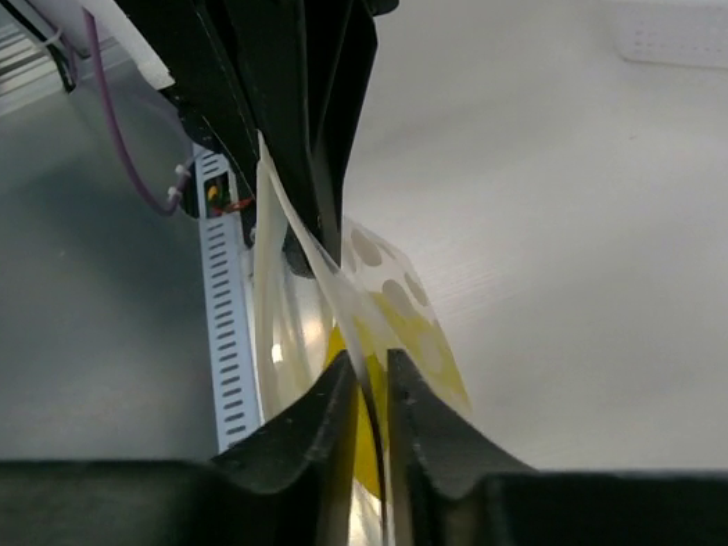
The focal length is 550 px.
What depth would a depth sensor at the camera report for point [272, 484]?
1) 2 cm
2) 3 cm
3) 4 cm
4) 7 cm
4) 7 cm
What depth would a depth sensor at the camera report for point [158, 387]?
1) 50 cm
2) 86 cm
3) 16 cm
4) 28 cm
1) 50 cm
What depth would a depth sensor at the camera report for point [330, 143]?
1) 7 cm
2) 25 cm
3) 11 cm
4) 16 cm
4) 16 cm
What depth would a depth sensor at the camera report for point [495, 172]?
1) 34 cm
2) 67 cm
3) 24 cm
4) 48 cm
4) 48 cm
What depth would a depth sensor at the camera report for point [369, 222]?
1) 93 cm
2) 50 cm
2) 50 cm
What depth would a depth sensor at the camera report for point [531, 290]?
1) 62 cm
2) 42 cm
2) 42 cm
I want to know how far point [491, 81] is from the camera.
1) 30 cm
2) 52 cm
2) 52 cm
